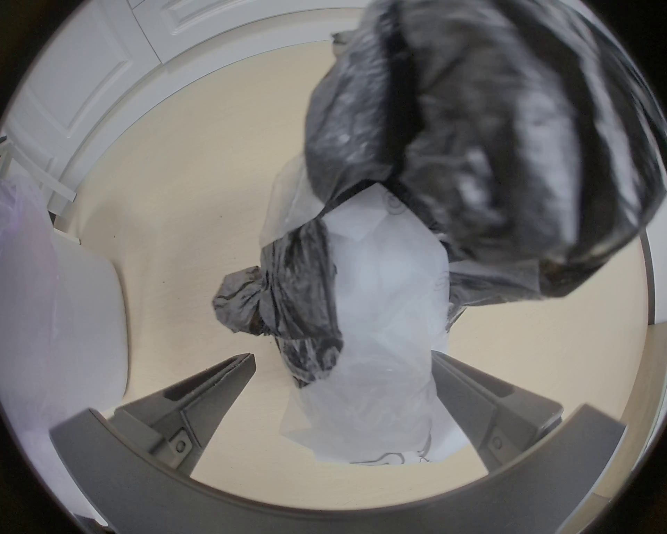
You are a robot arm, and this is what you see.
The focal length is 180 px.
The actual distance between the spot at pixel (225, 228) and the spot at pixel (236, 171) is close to 2 inches.
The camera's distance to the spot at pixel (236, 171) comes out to 5 inches.
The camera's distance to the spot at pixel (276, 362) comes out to 4 inches.
